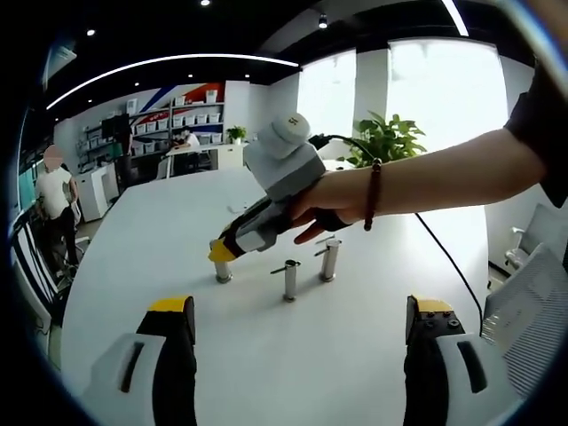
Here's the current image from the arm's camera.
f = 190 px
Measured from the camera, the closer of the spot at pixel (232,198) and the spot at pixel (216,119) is the spot at pixel (232,198).
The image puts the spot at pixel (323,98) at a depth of 3.321 metres.
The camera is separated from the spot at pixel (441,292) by 0.231 metres.
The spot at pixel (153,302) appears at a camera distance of 0.190 metres.
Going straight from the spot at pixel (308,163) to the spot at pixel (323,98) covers 3.986 metres.
